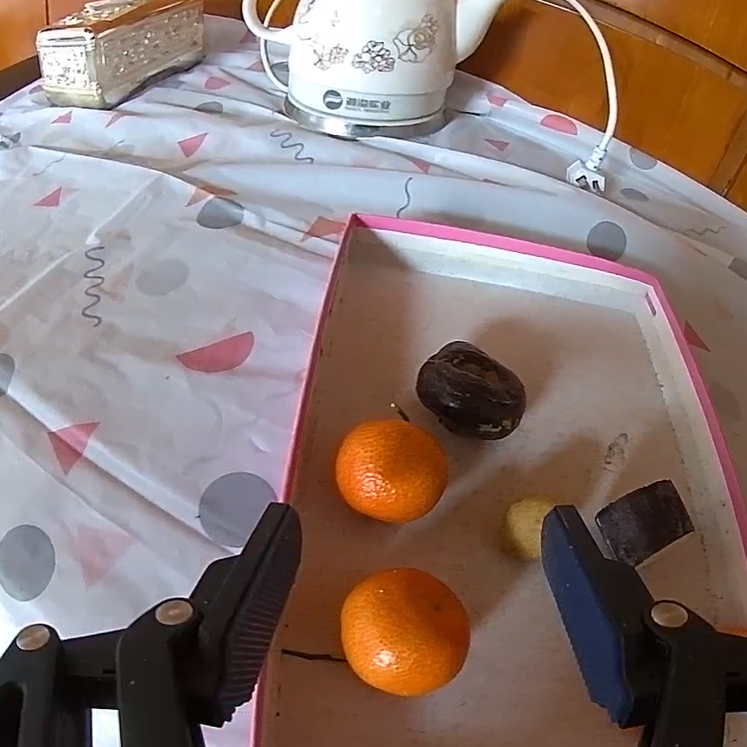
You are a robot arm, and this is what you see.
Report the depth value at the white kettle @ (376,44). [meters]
0.329 meters.

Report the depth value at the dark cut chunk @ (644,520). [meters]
0.172 meters.

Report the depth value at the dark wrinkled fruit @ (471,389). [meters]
0.194 meters.

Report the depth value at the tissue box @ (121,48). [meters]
0.356 meters.

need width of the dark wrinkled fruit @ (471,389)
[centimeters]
4.6 centimeters.

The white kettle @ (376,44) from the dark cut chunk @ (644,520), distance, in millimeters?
369 millimeters.

